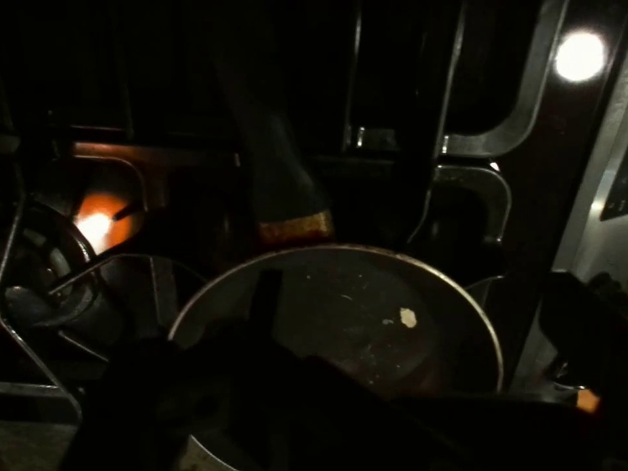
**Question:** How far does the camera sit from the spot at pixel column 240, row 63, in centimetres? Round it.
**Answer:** about 19 centimetres

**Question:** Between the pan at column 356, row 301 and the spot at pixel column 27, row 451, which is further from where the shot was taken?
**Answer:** the spot at pixel column 27, row 451

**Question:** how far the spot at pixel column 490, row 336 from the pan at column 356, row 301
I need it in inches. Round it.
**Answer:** about 3 inches

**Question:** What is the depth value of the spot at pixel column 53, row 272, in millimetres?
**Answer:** about 334 millimetres

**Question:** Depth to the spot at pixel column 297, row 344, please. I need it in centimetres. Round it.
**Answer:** about 32 centimetres

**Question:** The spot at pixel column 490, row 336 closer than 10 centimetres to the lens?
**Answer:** no

